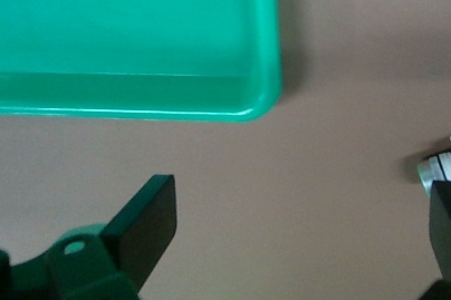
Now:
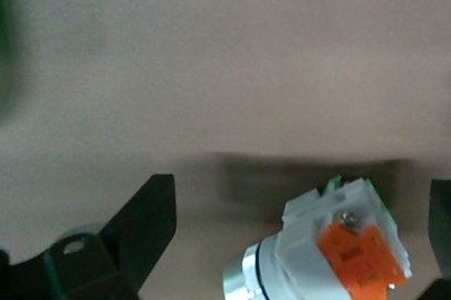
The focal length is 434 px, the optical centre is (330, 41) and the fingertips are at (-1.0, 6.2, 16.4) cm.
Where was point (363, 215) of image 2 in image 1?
out of view
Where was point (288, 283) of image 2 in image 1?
out of view
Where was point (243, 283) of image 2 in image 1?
[433, 175]
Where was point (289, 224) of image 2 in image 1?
out of view
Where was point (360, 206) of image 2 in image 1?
out of view
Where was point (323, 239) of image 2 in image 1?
out of view
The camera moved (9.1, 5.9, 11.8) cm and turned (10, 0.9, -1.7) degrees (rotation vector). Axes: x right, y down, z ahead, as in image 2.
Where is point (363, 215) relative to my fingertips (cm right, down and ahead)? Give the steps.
In image 1: out of view, so can't triangulate
Depth by eye ≈ 14.5 cm
Right of the camera = (x - centre x) · depth / focal length = (363 - 330) · 14.5 / 434 = 1.1 cm
Down from the camera = (y - centre y) · depth / focal length = (215 - 41) · 14.5 / 434 = 5.8 cm
Offset = (right, down, depth) - fingertips = (1.1, 5.8, 14.5) - (-1.0, 6.2, 16.4) = (2.1, -0.4, -1.9) cm
Would the fingertips close on that exact spot? maybe
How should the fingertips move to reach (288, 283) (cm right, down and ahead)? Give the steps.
In image 1: out of view, so can't triangulate
Depth by eye ≈ 14.6 cm
Right of the camera = (x - centre x) · depth / focal length = (288 - 330) · 14.6 / 434 = -1.4 cm
Down from the camera = (y - centre y) · depth / focal length = (283 - 41) · 14.6 / 434 = 8.1 cm
Offset = (right, down, depth) - fingertips = (-1.4, 8.1, 14.6) - (-1.0, 6.2, 16.4) = (-0.4, 1.9, -1.8) cm
Would the fingertips close on that exact spot? no
